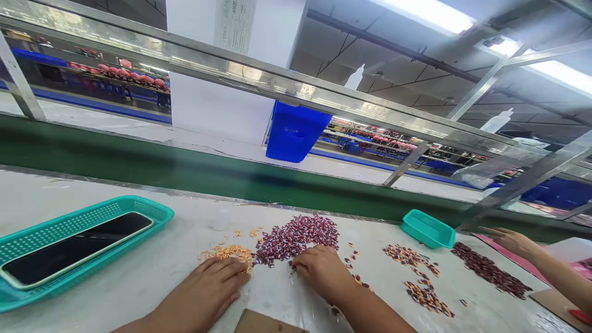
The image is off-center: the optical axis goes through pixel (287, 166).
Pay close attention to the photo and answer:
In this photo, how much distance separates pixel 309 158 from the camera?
1.277 metres

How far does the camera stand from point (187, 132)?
1.080m

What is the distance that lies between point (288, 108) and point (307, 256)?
0.851 m

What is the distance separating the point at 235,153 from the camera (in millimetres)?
911

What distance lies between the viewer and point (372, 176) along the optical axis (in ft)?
3.910

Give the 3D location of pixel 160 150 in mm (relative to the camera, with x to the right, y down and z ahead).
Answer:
(-647, -106, 748)

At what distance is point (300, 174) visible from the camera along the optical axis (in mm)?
889

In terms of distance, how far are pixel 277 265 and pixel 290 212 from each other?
7.93 inches

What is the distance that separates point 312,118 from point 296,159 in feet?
1.180

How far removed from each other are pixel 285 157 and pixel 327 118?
41.5 cm

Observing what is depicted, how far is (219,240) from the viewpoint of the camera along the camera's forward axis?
35.9 cm

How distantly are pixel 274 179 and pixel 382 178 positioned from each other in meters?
0.974

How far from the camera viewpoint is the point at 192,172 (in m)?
0.671

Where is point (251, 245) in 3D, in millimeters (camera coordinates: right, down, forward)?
(-89, 260, 363)

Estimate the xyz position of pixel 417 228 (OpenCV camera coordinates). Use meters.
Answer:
(0.499, 0.319, 0.566)

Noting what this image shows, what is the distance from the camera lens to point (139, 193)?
421 millimetres

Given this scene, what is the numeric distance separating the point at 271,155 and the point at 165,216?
0.710m

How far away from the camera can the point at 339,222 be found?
1.740 ft
